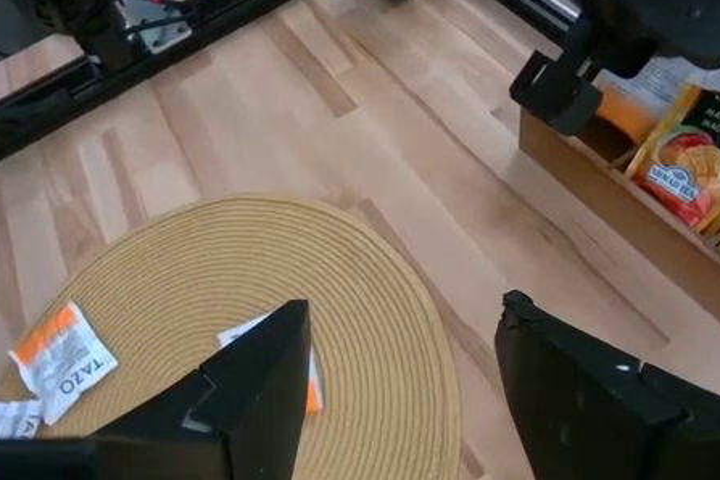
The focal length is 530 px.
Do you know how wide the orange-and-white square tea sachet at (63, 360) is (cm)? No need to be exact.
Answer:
The orange-and-white square tea sachet at (63, 360): about 6 centimeters.
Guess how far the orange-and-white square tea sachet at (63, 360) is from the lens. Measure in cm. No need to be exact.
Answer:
Somewhere near 41 centimeters.
